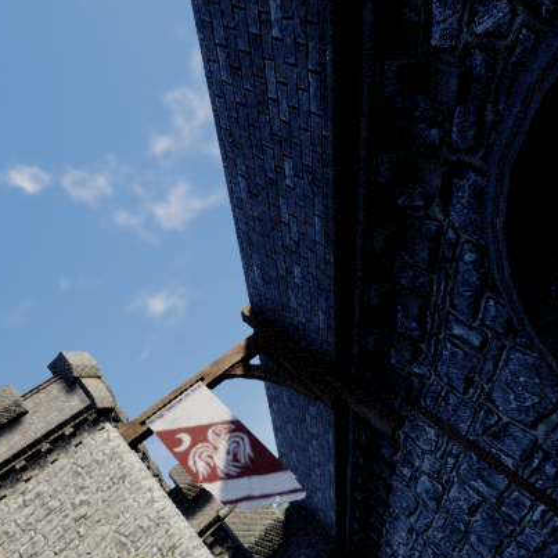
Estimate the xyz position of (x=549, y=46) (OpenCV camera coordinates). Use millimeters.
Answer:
(2094, -1797, 3266)

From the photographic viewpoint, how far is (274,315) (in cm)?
887

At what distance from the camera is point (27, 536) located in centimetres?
1690

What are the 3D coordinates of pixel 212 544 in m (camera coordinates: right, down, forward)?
(-2.88, 11.88, 20.00)

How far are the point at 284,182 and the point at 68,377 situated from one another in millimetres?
18922

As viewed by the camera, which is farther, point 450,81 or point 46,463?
point 46,463

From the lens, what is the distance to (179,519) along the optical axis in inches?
662

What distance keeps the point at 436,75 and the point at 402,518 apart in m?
10.1

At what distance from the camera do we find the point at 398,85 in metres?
4.29

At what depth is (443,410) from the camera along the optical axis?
699 centimetres

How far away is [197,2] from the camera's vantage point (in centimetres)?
580

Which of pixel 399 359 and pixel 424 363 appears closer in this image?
pixel 424 363

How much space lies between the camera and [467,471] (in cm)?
729

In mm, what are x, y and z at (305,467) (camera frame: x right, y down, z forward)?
(792, 5337, 12458)

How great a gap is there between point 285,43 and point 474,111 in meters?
2.21

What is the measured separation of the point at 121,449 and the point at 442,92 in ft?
63.3

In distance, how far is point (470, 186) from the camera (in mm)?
4594

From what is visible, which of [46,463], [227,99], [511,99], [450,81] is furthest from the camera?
[46,463]

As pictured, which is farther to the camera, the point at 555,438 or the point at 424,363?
the point at 424,363

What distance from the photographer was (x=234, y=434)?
23.6 ft

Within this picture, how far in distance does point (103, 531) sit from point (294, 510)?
283 inches

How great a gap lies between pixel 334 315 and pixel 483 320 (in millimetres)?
2337

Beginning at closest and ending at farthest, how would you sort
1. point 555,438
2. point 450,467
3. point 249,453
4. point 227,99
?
point 555,438, point 227,99, point 249,453, point 450,467
